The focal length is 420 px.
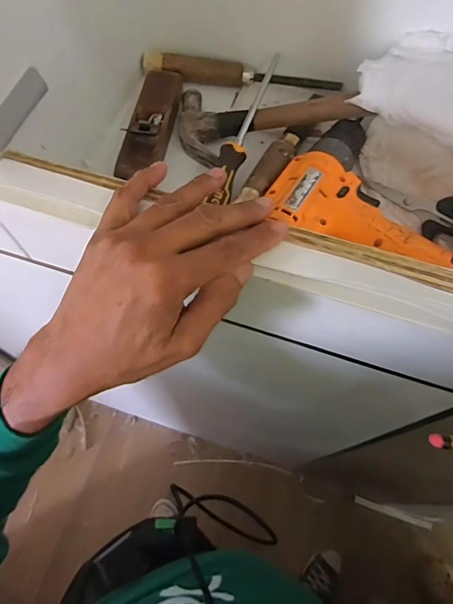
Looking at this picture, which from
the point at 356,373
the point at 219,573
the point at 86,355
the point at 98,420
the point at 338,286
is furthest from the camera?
the point at 98,420

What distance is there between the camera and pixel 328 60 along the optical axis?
0.46m

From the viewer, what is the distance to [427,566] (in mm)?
1220

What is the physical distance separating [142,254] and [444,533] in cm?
156.2

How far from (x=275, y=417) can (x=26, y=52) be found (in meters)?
1.26

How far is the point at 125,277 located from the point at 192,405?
1267 mm

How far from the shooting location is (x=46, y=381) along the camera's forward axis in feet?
0.89

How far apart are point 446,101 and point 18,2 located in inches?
14.37

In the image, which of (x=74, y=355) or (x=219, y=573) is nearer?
(x=74, y=355)

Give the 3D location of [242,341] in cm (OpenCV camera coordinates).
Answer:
(5.6, 13.1, 143.8)

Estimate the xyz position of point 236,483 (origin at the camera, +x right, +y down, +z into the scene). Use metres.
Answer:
(0.032, 0.586, 1.395)

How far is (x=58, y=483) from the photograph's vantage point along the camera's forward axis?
4.529 feet

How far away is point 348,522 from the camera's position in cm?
127.6

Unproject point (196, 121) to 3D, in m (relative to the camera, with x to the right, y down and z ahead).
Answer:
(-0.032, -0.191, 0.430)

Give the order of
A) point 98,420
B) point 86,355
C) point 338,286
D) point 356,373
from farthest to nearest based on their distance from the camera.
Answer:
point 98,420 > point 356,373 > point 338,286 > point 86,355

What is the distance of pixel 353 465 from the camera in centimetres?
129.9

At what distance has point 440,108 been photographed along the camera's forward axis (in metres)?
0.37

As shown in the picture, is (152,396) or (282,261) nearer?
(282,261)

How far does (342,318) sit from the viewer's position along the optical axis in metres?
0.32

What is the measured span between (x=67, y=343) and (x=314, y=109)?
1.072 ft

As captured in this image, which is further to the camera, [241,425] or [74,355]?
[241,425]

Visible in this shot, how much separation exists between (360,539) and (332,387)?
1.406 ft

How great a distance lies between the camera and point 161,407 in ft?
4.79
